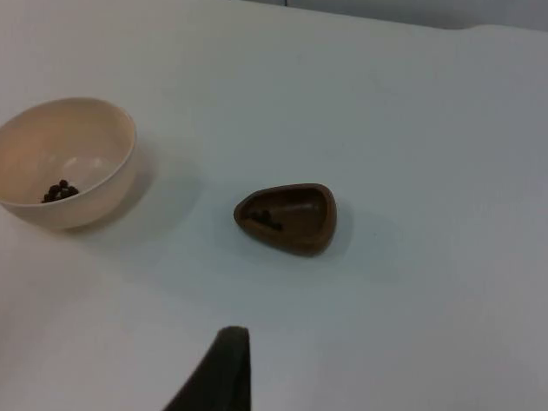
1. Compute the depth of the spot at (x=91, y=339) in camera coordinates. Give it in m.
Approximately 0.432 m
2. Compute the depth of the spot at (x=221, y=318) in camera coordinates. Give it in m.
Approximately 0.438 m
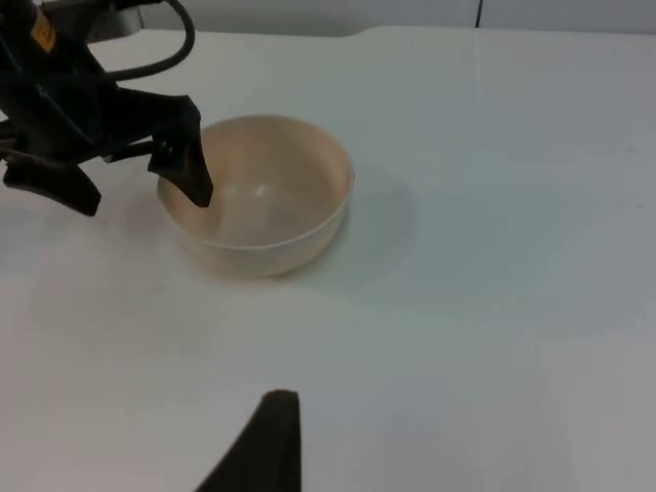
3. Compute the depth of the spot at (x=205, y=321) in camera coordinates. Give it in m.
Approximately 0.467 m
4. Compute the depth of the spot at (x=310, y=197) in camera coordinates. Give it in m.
Approximately 0.532 m
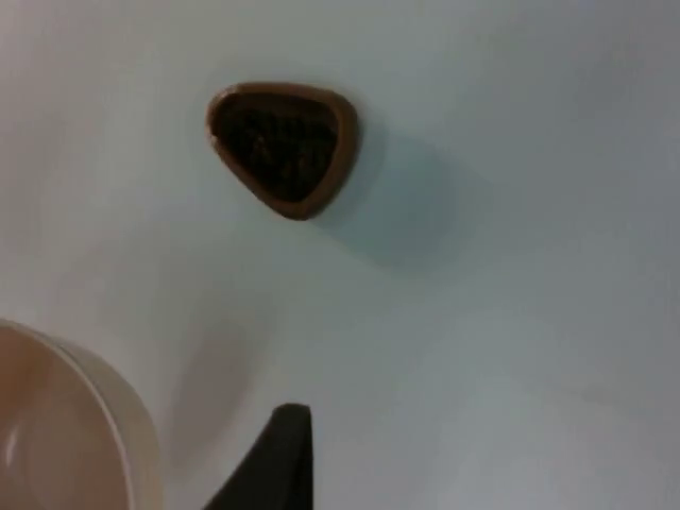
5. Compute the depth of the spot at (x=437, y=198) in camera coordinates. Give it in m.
Approximately 0.373 m
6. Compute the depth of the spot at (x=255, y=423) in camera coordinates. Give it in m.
Approximately 0.391 m
